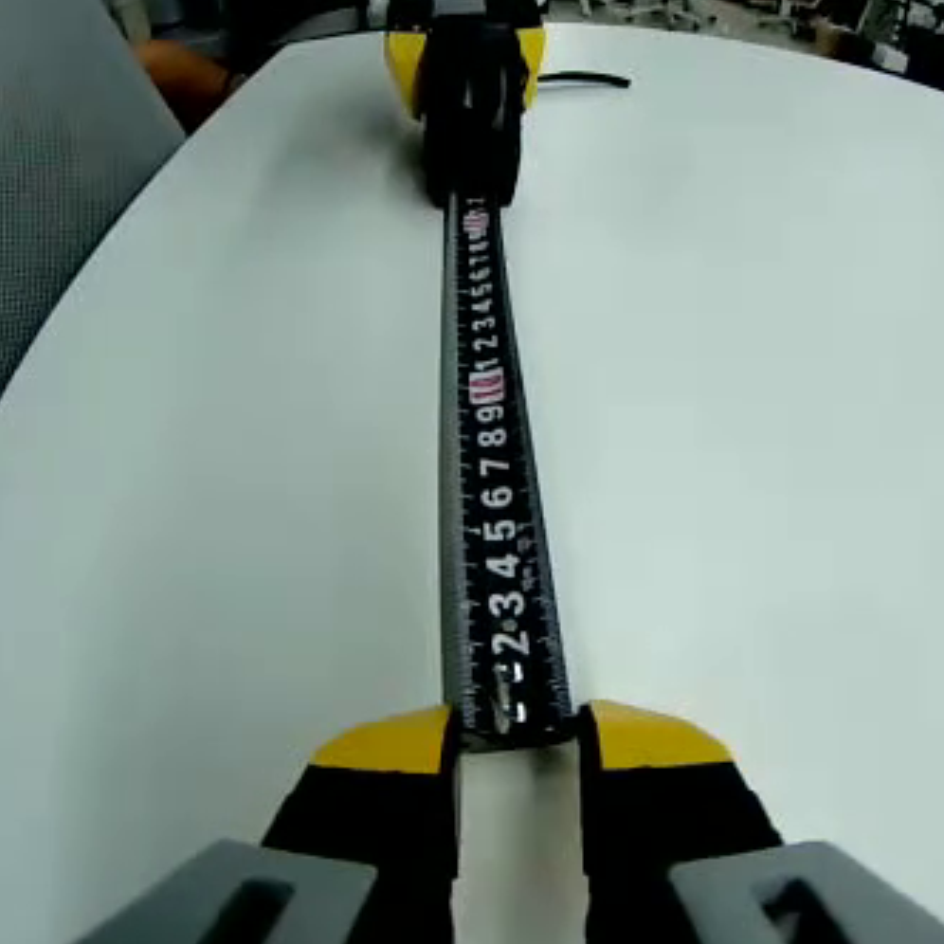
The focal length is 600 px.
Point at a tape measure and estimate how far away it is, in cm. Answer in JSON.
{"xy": [504, 652], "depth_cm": 12.3}
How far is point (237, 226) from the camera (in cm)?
26.1
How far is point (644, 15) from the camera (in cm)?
348.3
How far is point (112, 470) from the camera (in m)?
0.167
